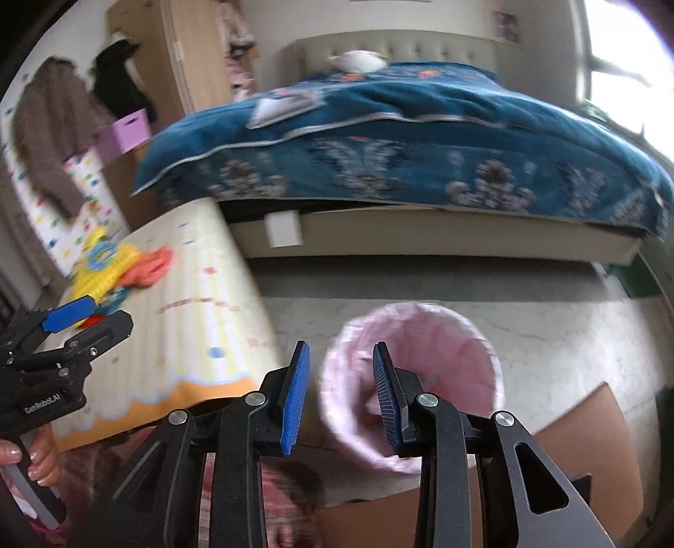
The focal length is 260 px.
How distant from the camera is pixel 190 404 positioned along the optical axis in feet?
0.621

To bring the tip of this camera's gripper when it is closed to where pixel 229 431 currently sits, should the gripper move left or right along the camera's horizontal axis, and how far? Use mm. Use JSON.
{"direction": "left", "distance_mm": 31}

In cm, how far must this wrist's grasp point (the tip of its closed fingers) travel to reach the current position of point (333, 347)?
25.9

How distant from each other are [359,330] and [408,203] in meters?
0.325

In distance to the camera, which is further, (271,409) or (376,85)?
(376,85)

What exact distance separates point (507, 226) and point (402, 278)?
1.227 ft

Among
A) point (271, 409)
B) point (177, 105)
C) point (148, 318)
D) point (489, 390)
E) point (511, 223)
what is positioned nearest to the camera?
point (271, 409)

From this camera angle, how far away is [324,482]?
0.450 meters

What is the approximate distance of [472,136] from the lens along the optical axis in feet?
1.341

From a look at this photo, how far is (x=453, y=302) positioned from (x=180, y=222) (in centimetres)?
74.5

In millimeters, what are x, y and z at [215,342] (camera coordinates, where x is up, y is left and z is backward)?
(-59, 132, -249)

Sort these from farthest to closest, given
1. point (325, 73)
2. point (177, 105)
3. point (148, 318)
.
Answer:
1. point (325, 73)
2. point (177, 105)
3. point (148, 318)

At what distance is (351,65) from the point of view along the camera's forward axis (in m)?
1.392

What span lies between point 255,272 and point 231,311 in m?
0.652

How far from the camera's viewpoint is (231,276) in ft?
1.316

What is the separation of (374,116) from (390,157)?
0.310 ft

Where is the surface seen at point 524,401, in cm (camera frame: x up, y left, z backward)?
(-29.2, -46.6, -49.1)

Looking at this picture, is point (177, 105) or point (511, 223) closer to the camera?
point (511, 223)

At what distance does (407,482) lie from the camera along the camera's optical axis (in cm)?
42.8

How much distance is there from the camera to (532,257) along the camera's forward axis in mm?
638

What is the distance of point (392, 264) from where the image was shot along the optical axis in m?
0.876

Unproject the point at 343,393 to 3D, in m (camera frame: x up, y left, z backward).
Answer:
(-0.170, -0.006, -0.391)

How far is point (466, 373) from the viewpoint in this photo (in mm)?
381

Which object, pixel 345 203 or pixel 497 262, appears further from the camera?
pixel 497 262

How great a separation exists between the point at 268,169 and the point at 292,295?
424 mm

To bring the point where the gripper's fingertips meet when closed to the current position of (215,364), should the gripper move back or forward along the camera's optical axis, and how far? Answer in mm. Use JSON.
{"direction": "forward", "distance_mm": 98}

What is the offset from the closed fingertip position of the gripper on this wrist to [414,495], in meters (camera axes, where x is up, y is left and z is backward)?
(-0.192, -0.080, -0.080)
